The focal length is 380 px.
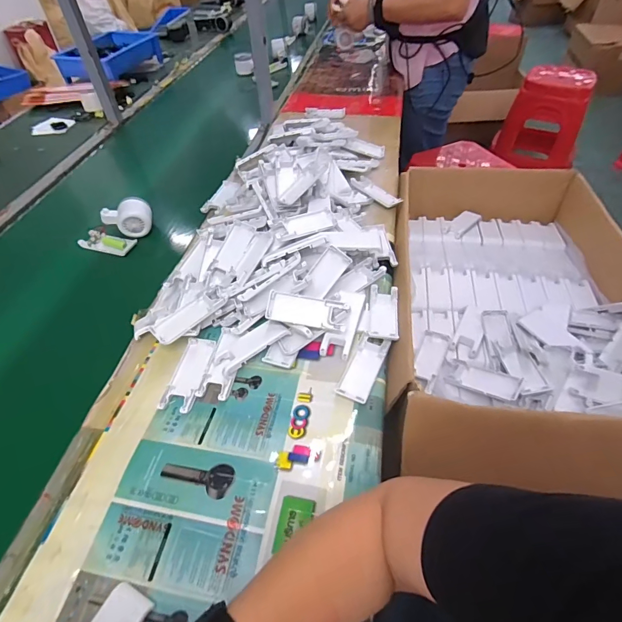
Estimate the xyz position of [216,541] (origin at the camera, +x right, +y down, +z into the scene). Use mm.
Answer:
(-92, 225, 373)

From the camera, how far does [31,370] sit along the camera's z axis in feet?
1.829

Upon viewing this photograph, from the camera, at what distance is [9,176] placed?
0.913 m

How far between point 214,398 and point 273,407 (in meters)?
0.076

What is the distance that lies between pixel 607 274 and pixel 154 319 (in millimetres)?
702

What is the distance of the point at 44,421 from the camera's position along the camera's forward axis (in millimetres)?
561

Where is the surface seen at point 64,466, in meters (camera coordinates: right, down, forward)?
(-0.273, 0.173, 0.425)

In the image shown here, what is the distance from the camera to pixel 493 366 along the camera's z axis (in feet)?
1.792

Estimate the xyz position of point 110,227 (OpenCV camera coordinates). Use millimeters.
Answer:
(-369, -153, 705)

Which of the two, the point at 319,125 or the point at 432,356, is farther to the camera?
the point at 319,125

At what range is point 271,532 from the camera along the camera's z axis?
0.376 metres

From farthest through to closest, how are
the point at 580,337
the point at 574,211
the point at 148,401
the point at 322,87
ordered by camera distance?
the point at 322,87 → the point at 574,211 → the point at 580,337 → the point at 148,401

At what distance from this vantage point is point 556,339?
1.800 ft

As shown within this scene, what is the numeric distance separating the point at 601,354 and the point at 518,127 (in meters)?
1.655

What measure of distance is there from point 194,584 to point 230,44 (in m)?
1.876

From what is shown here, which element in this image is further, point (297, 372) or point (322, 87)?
point (322, 87)

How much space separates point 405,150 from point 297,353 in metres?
1.099

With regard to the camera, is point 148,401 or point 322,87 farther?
point 322,87

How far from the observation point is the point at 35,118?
1100mm

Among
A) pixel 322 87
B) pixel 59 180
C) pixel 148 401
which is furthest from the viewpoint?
pixel 322 87

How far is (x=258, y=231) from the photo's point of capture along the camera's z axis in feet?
1.960

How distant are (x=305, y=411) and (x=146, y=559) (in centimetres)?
21.2

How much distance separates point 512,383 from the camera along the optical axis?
0.500 meters
